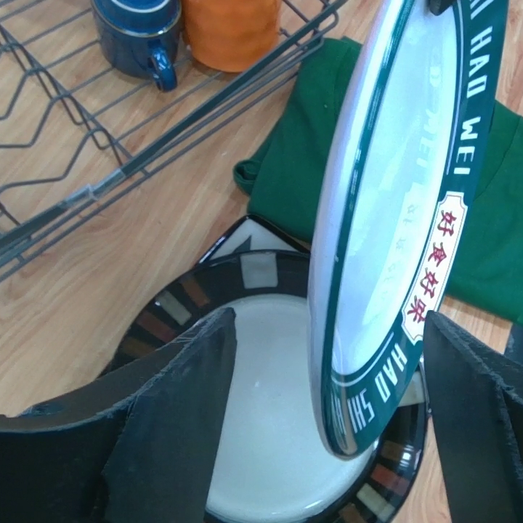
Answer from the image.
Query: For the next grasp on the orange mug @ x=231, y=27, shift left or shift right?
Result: left
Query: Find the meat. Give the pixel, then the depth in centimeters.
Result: I can't spot any meat.
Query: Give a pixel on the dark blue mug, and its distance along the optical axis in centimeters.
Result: x=139, y=33, 34.9 cm
